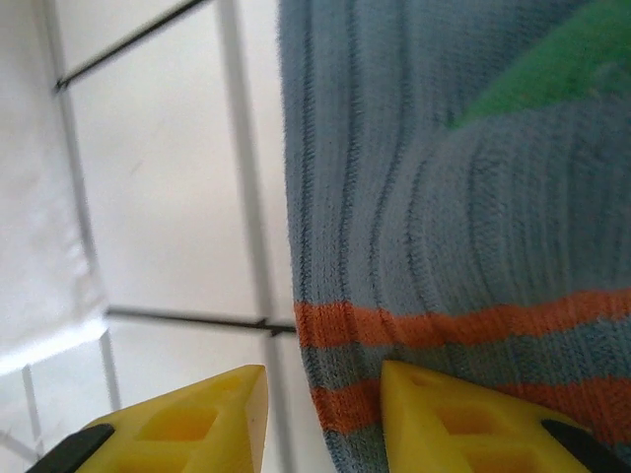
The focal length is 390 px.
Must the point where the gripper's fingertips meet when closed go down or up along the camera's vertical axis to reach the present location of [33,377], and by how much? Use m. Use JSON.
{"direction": "down", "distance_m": 0.047}

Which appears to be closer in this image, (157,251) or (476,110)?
(476,110)

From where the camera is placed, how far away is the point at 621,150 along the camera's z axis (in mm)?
61

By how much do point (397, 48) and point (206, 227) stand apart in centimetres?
7.9

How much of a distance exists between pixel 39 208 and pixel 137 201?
0.148ft

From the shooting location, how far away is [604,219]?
0.06m

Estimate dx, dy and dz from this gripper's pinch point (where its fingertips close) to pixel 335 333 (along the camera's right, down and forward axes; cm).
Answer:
(0.3, -1.2, 0.2)

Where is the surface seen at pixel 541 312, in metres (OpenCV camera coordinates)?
(0.041, 0.013, 0.070)

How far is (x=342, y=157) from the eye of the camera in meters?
0.09

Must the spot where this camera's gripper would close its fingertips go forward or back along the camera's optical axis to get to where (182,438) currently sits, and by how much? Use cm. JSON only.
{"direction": "back", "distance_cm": 2.1}

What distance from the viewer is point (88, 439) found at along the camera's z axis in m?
0.06

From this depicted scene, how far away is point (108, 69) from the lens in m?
0.15

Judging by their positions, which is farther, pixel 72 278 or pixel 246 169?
pixel 72 278

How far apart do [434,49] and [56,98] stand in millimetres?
159

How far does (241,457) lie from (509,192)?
0.220 ft

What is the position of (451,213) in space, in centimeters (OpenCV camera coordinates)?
(2.6, -0.5, 7.5)

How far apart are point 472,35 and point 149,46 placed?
108 millimetres

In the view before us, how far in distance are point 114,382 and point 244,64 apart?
0.15m

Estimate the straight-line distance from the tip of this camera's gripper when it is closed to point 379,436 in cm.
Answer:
1.9

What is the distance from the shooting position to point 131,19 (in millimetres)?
135

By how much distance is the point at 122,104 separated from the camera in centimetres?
14.4

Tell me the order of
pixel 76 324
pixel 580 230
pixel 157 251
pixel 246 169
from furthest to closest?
pixel 76 324
pixel 157 251
pixel 246 169
pixel 580 230

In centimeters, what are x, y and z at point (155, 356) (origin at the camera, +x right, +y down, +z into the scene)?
(-6.3, 4.6, 15.4)

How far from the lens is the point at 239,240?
0.393 ft

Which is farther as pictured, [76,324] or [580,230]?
[76,324]

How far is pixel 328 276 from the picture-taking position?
9.5 cm

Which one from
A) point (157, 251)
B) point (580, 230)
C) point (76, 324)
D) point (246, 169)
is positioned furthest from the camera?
point (76, 324)
